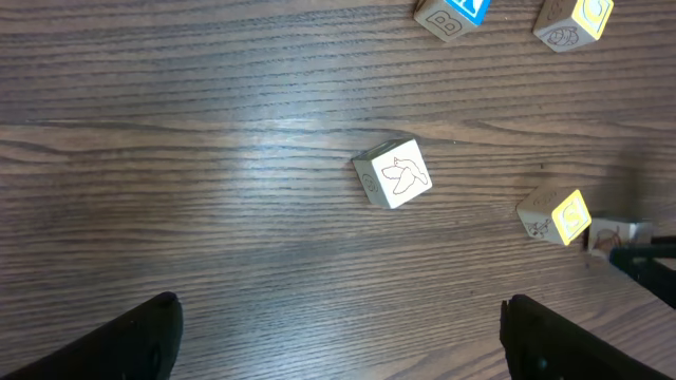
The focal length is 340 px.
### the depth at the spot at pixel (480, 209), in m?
approx. 0.247 m

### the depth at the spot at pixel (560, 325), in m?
approx. 0.073 m

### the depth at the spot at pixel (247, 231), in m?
approx. 0.196 m

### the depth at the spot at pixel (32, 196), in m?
approx. 0.161 m

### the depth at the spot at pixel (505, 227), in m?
approx. 0.256 m

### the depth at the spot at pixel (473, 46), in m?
approx. 0.233 m

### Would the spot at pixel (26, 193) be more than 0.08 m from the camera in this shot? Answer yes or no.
yes

